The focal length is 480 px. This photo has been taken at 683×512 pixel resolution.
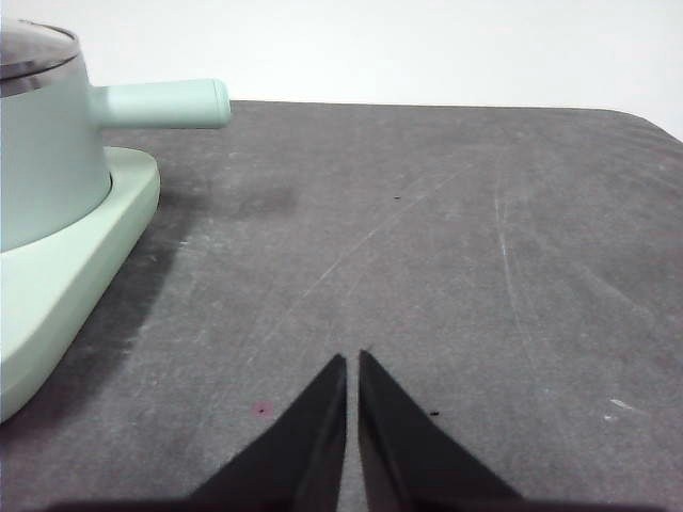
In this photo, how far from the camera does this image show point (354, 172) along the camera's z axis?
501 millimetres

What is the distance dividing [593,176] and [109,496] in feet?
1.67

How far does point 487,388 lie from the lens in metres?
0.27

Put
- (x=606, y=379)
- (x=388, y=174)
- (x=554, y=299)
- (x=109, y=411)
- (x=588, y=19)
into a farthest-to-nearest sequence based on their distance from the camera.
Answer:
(x=588, y=19) → (x=388, y=174) → (x=554, y=299) → (x=606, y=379) → (x=109, y=411)

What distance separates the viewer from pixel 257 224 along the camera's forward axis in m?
0.41

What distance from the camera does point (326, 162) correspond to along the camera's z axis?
0.52m

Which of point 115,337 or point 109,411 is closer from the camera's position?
point 109,411

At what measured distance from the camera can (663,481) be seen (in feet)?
0.74

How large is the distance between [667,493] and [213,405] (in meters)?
0.22

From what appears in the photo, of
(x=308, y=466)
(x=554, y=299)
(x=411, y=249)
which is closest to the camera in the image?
(x=308, y=466)

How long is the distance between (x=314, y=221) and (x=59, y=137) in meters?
0.20

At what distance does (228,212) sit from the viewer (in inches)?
16.50

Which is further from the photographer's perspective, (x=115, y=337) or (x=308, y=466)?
(x=115, y=337)

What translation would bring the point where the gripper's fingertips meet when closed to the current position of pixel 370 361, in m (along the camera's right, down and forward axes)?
(0.004, -0.004, -0.007)

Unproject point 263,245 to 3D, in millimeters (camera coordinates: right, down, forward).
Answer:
(-68, -7, 377)

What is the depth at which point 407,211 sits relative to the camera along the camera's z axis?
433mm

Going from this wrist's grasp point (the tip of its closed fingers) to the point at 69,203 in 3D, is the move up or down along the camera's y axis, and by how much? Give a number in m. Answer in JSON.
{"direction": "up", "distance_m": 0.060}

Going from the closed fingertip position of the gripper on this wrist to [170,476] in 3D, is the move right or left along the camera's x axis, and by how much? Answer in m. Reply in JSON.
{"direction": "left", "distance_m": 0.082}

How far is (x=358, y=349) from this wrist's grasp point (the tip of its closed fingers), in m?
0.17

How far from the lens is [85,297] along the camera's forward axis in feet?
0.85

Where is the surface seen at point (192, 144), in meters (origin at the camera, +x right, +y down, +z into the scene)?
(-0.178, -0.124, 0.545)

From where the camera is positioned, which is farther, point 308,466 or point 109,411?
point 109,411

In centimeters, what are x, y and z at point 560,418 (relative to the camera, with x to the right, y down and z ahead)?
(11.0, 8.6, 25.3)

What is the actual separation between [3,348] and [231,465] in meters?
0.18

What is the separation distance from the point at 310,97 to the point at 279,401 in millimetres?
524

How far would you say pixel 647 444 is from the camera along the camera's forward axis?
0.24 m

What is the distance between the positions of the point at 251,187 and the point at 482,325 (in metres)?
0.26
